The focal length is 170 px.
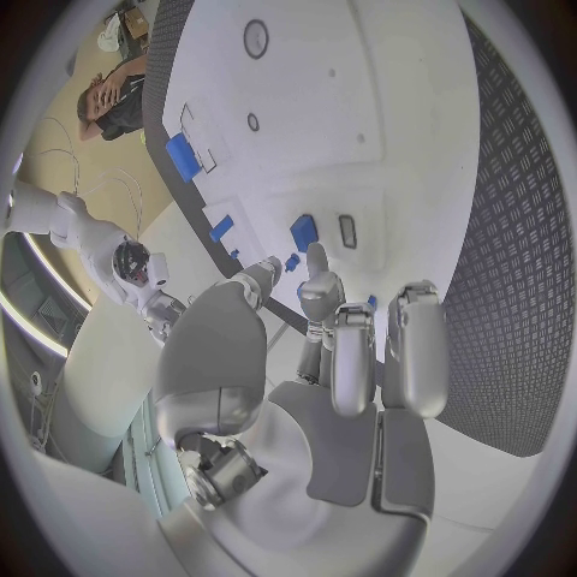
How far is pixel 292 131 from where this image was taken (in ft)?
0.281

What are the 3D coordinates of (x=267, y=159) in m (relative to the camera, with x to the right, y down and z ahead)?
(-0.020, -0.084, 0.116)

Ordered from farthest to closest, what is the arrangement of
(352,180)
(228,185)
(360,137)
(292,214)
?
(228,185)
(292,214)
(352,180)
(360,137)

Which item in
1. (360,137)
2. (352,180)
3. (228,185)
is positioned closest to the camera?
(360,137)

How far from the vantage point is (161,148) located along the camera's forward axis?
271 millimetres

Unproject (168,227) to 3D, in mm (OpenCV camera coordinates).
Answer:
(-998, -404, 1077)

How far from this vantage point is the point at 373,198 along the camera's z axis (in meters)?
0.086

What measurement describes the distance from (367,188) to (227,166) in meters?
0.154

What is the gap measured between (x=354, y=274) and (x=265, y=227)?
113 mm

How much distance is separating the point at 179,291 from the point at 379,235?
1.614 m

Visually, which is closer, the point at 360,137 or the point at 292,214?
the point at 360,137

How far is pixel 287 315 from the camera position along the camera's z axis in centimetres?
37.4

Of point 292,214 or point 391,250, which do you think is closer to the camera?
point 391,250

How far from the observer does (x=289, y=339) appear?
1.238 meters

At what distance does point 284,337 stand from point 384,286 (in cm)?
117.3

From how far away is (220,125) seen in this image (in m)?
0.121

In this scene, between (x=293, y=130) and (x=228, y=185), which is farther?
(x=228, y=185)

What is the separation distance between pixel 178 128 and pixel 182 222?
4.171 ft

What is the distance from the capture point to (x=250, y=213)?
0.193 m

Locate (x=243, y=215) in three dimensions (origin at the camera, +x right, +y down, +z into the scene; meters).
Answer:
(-0.064, -0.079, 0.203)

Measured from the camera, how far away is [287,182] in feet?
0.396

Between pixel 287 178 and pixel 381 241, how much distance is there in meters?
0.079

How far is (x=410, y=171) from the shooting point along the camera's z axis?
0.063 meters
